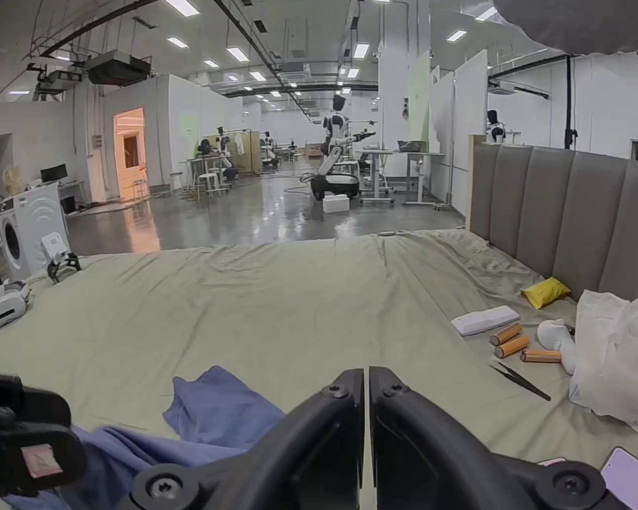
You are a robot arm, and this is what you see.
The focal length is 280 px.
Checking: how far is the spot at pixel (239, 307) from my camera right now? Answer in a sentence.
The spot at pixel (239, 307) sits about 63.8 centimetres away.
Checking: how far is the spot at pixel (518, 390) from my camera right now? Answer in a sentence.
The spot at pixel (518, 390) sits about 32.3 centimetres away.
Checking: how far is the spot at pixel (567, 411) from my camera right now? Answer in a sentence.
The spot at pixel (567, 411) sits about 25.6 centimetres away.
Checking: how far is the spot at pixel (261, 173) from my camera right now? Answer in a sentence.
The spot at pixel (261, 173) sits about 657.2 centimetres away.
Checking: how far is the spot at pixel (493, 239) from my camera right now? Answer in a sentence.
The spot at pixel (493, 239) sits about 82.1 centimetres away.
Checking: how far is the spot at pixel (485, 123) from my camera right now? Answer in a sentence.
The spot at pixel (485, 123) sits about 203.8 centimetres away.
